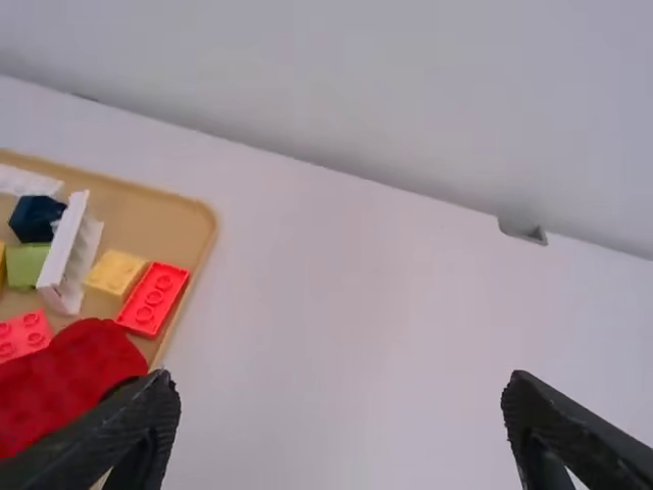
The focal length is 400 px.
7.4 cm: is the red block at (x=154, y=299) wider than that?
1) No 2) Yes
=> 1)
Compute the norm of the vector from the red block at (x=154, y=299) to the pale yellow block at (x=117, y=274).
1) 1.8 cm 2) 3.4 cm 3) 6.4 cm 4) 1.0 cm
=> 2)
